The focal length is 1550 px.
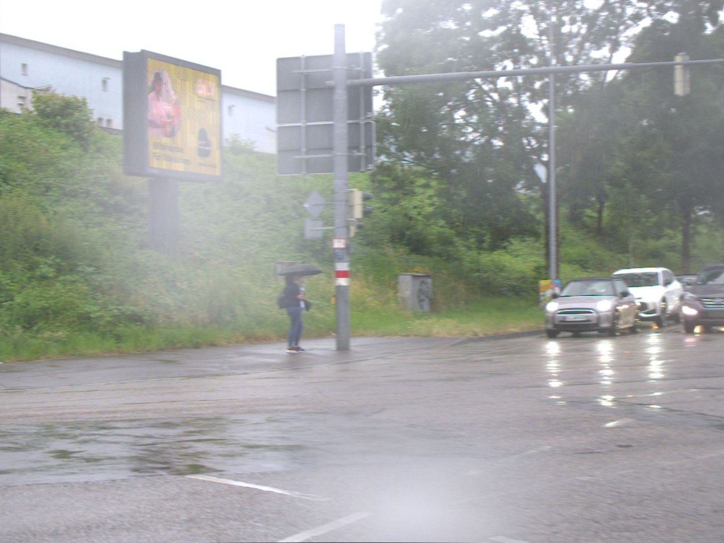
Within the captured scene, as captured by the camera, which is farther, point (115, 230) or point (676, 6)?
point (676, 6)

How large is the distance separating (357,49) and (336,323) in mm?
7327

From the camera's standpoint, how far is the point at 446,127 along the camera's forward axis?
45.7 m

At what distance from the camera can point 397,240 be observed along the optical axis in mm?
53691

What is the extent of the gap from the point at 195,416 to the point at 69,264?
54.2 feet

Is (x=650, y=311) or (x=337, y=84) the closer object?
(x=337, y=84)

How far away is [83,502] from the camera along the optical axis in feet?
30.8

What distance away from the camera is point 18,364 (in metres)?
26.7

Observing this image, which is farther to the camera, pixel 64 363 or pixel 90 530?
pixel 64 363

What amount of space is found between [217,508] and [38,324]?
2052 cm

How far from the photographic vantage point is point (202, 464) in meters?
10.9

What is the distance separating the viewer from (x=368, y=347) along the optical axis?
101ft

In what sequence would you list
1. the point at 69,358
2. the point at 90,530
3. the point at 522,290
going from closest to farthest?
the point at 90,530 → the point at 69,358 → the point at 522,290

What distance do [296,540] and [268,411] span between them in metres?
8.02

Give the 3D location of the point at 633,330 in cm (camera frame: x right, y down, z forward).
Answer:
(639, 137, 3666)

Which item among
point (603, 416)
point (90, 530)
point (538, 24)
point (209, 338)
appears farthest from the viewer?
point (538, 24)

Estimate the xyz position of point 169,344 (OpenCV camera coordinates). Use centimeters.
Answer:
(-370, 139, 2981)

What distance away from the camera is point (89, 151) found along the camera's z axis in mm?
41352

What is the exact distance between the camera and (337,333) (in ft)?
115

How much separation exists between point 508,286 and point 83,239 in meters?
21.9

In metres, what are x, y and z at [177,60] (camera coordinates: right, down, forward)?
(-4.26, -4.84, 35.69)

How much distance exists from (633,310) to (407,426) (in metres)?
24.4

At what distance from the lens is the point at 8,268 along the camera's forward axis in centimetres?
3024
